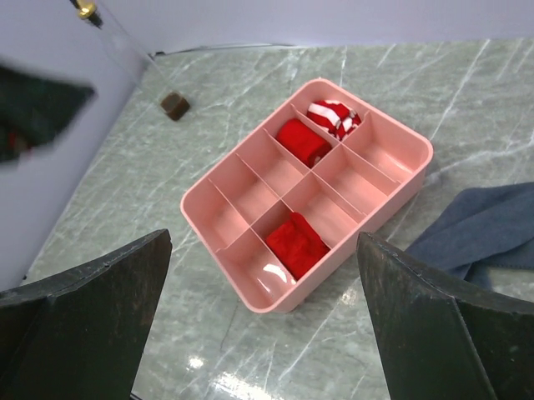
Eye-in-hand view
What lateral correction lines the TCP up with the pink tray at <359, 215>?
right: 4.6 inches
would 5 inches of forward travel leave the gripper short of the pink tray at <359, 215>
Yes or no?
yes
